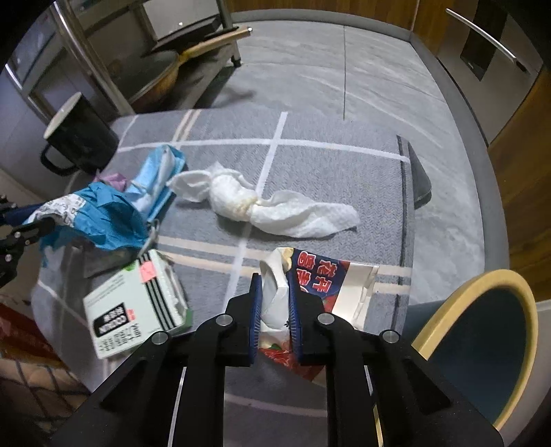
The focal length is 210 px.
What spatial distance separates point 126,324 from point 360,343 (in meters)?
0.184

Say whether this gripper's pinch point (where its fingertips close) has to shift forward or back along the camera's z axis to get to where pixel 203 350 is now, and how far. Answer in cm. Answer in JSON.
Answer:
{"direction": "back", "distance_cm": 6.9}

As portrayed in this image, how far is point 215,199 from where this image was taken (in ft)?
0.514

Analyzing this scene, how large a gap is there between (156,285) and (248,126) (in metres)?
0.188

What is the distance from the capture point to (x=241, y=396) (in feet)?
0.423

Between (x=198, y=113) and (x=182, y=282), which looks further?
(x=198, y=113)

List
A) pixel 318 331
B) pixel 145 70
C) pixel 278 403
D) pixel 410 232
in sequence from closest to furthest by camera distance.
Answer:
pixel 318 331
pixel 278 403
pixel 410 232
pixel 145 70

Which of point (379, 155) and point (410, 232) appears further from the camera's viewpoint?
point (379, 155)

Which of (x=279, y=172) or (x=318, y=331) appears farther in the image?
(x=279, y=172)

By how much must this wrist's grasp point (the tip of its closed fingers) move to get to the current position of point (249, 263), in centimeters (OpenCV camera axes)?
(-2.3, -0.8, 3.9)

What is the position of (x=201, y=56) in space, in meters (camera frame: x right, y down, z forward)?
(-0.249, -0.569, 0.498)

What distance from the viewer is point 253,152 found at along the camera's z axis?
0.667ft

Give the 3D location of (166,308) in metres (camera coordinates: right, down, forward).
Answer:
(-0.087, 0.064, 0.142)

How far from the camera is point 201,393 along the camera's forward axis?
0.044 meters

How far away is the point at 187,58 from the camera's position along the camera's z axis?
1.229ft

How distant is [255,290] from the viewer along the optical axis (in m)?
0.103

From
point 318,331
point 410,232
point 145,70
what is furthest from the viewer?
point 145,70

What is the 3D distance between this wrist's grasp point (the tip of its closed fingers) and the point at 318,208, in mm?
70

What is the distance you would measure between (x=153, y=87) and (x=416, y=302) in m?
0.707

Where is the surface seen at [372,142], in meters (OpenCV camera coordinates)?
(0.101, -0.089, 0.193)

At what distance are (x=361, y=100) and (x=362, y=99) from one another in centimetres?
1.1

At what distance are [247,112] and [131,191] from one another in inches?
6.26

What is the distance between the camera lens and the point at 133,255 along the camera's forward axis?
0.543 ft

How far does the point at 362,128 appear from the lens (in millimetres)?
201

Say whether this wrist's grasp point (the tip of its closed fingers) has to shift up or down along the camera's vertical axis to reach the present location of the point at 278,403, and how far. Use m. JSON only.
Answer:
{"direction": "down", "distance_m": 0.103}

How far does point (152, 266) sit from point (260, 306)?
0.361ft

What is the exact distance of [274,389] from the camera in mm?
130
